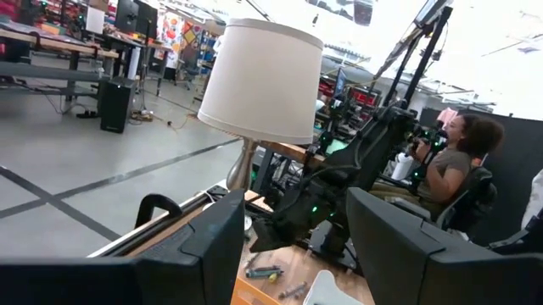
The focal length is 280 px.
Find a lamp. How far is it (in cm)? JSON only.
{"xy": [257, 106], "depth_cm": 49.9}
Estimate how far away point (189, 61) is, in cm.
539.3
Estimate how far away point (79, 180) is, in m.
2.162
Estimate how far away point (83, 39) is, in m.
3.320
